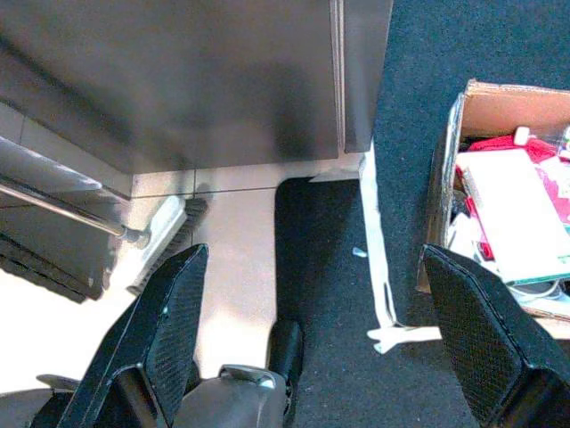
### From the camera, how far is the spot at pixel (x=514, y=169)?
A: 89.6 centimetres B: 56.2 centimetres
B

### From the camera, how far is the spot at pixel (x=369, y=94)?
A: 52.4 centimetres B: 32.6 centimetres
A

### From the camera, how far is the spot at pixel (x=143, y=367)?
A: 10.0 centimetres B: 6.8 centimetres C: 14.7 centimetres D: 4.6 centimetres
B

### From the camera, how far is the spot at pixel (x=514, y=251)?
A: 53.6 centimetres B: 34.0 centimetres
A

